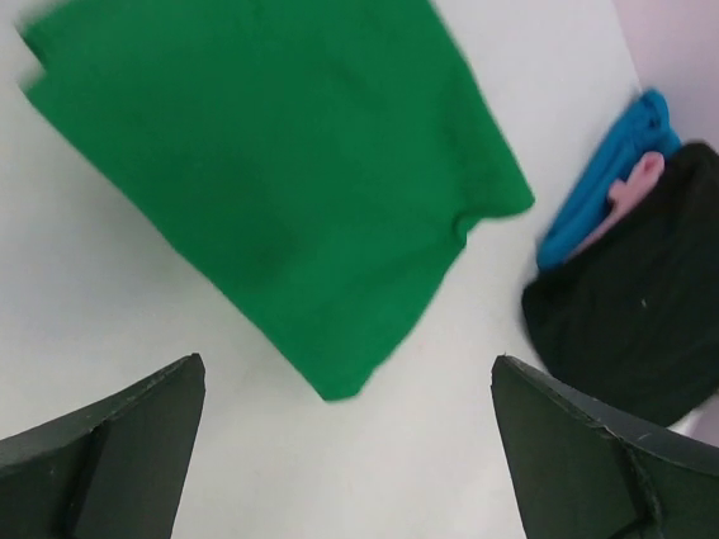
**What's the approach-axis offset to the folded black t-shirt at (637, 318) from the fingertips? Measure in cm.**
Approximately 15.9 centimetres.

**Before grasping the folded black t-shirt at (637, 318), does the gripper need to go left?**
nope

